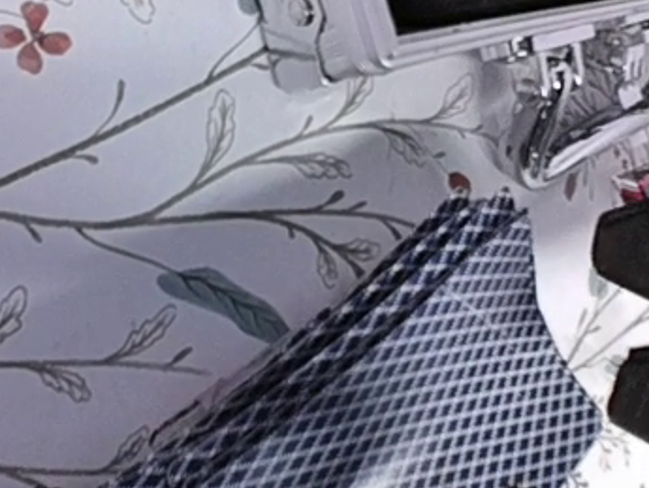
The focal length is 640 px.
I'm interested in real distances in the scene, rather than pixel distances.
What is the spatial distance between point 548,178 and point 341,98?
64 millimetres

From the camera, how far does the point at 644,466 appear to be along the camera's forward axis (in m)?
0.22

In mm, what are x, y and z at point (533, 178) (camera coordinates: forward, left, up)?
(155, -53, 16)

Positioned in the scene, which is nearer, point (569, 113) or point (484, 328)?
point (484, 328)

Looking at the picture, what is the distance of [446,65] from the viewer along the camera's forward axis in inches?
5.89

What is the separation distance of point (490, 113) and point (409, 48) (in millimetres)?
69

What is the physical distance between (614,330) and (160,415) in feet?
0.51

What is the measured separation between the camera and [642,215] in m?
0.14

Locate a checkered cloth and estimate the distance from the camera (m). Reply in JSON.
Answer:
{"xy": [364, 455], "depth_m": 0.105}

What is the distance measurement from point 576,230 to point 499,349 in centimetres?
7.7

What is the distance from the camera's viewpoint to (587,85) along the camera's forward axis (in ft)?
0.61

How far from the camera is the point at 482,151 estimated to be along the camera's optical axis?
0.16 meters

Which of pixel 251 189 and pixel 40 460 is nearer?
pixel 40 460

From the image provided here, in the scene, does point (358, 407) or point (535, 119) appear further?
point (535, 119)

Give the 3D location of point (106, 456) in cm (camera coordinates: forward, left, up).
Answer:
(10.5, 3.8, -3.8)

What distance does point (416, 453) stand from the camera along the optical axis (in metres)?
0.11

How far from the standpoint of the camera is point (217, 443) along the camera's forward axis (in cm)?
9.3

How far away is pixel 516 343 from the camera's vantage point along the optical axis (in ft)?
0.41
